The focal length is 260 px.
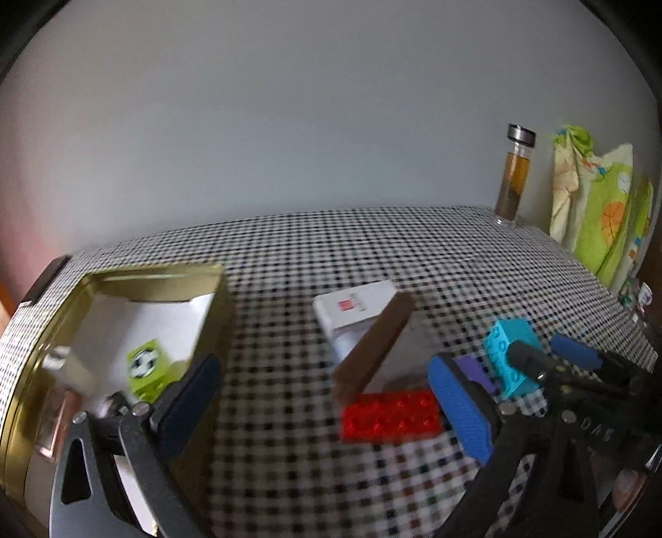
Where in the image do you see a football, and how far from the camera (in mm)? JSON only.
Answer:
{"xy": [148, 367], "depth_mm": 129}

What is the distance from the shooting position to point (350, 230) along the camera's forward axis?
373 millimetres

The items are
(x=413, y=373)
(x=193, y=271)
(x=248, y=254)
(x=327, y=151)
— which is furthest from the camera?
(x=327, y=151)

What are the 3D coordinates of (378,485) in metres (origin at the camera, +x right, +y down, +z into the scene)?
(0.030, 0.128, 0.109)

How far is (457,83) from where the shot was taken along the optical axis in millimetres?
342

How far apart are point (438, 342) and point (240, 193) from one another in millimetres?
374

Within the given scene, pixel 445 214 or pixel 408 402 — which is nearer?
pixel 408 402

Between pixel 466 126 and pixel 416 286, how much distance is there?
1.228ft

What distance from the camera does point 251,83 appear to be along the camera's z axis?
0.302 m

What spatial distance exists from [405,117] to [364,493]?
493 millimetres

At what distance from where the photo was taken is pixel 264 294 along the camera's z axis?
0.254m

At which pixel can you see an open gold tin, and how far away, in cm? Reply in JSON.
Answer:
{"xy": [123, 298], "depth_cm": 21.5}

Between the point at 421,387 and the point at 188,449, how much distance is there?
15.2cm

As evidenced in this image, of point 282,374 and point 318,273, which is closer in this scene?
point 282,374

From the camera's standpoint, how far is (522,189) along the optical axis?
393mm

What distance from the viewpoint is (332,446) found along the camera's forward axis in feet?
0.433

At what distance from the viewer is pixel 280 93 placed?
0.321 meters

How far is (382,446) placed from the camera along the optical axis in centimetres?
13.1

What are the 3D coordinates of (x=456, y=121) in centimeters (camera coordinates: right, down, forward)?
(24.3, -28.7, 38.9)
